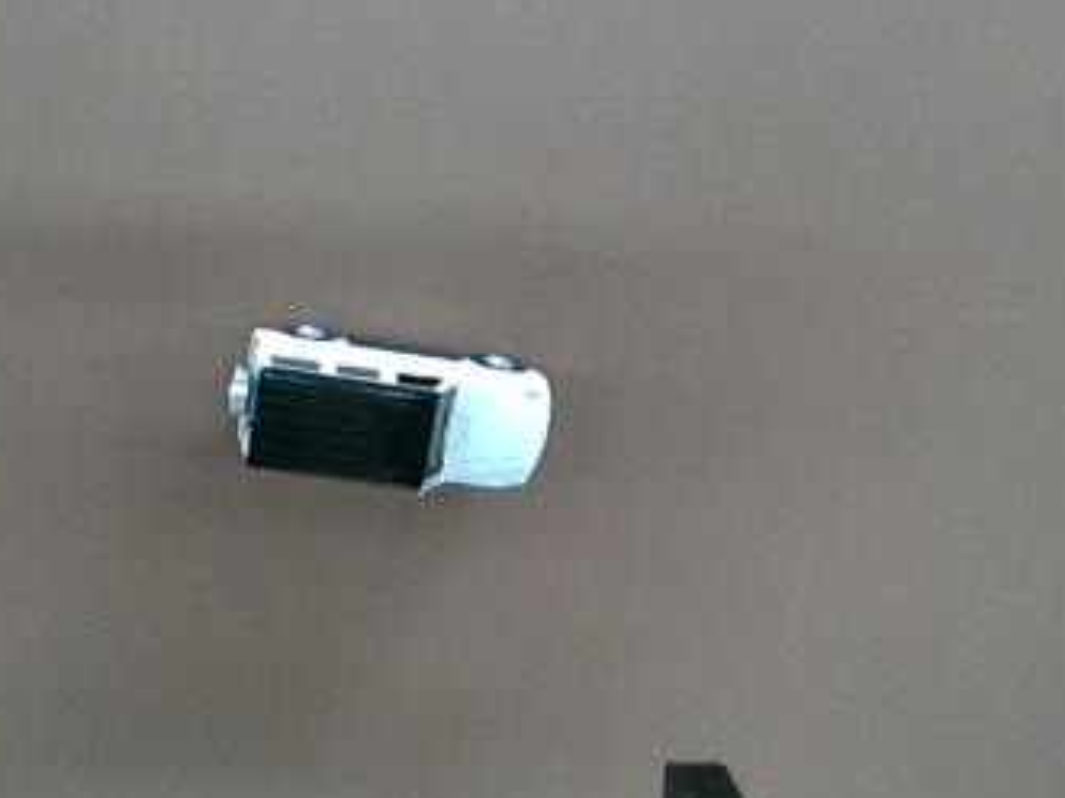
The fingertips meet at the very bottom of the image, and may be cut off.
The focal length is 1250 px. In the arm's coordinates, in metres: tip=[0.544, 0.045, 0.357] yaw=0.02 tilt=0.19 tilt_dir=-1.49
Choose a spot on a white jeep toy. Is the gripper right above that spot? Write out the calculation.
White jeep toy: at (342, 407)
Going straight down, the gripper lands at: (339, 224)
Offset right in the image ~ 0.001 m
Offset up in the image ~ -0.061 m
Image right, in the arm's axes = (cos(yaw), sin(yaw)) = (cos(0.02), sin(0.02)) = (1.000, 0.020)
Image up, in the arm's axes = (-sin(yaw), cos(yaw)) = (-0.020, 1.000)
Move = offset right * image right + offset up * image up = 0.001 * (1.000, 0.020) + (-0.061) * (-0.020, 1.000) = (0.002, -0.061) m
Target = tip + move = (0.544, 0.045) + (0.002, -0.061) = (0.546, -0.016) m
Length of the move = sqrt(0.002**2 + (-0.061)**2) = 0.061 m
Lined up (within 0.02 m)? 0.061 >= 0.02, so no
